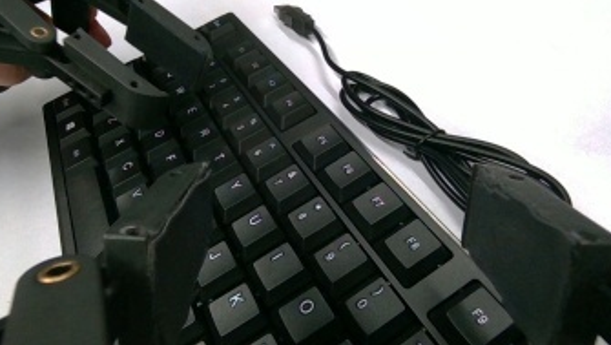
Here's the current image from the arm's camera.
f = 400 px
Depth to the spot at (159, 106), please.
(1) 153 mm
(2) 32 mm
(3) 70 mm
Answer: (1) 153 mm
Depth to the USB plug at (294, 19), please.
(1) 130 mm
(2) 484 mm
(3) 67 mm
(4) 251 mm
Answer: (4) 251 mm
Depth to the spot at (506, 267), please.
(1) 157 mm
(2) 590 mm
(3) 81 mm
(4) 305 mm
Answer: (3) 81 mm
